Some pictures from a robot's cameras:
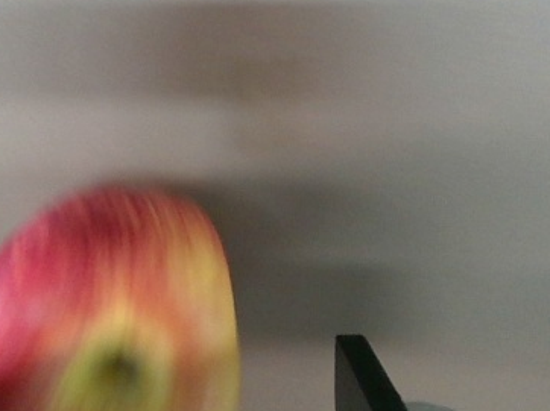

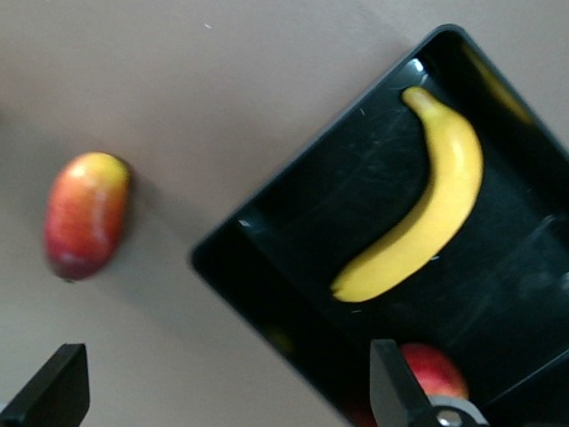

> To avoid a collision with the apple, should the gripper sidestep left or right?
left
